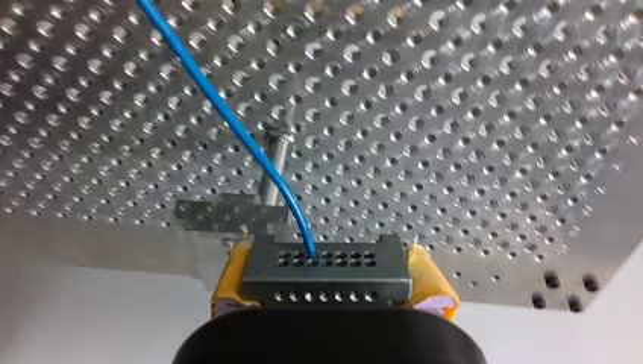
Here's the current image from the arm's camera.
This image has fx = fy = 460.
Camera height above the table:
9 in.
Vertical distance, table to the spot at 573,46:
0 in.
